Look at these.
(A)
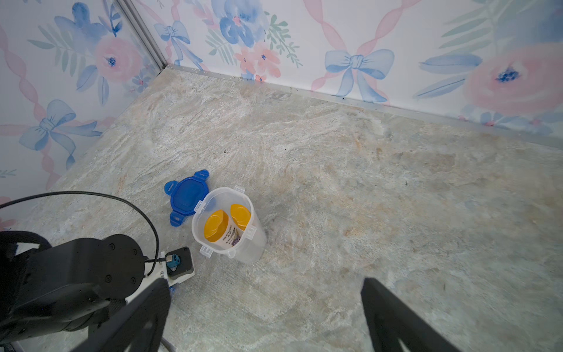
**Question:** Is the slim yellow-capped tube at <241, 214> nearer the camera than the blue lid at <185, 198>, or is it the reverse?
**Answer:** the slim yellow-capped tube

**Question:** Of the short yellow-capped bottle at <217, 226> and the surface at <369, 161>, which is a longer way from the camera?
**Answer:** the surface at <369, 161>

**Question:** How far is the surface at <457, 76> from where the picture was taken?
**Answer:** 379 mm

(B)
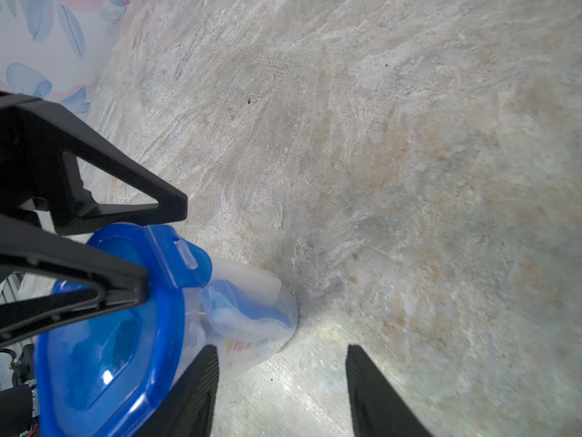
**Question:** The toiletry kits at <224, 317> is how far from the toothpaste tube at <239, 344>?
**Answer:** 28 mm

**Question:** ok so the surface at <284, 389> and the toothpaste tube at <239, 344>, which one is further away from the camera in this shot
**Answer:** the surface at <284, 389>

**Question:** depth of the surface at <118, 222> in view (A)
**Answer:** 440 mm

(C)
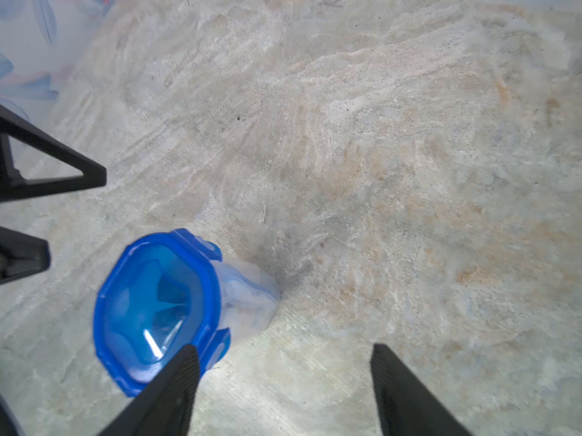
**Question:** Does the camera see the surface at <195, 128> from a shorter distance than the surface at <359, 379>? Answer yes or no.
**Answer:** no

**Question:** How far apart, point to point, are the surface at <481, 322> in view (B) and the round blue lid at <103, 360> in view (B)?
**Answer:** 214 mm

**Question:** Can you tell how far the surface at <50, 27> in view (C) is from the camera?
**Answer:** 483 mm

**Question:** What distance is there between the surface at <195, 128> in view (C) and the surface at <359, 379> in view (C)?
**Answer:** 363 mm

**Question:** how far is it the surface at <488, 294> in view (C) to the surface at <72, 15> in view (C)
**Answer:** 834 mm

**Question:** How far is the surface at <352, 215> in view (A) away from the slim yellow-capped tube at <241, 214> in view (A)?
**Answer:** 219 mm

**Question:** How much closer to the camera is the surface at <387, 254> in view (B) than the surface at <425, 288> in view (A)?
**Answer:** 108 mm

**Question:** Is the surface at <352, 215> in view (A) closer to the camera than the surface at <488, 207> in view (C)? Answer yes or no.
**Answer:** no

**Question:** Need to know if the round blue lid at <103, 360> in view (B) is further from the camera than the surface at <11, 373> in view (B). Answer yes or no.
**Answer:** no

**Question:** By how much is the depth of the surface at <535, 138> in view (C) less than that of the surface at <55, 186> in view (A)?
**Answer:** 275 mm

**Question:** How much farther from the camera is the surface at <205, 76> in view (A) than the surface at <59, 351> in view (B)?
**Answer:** 538 mm

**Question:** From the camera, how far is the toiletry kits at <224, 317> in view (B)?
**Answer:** 125 mm

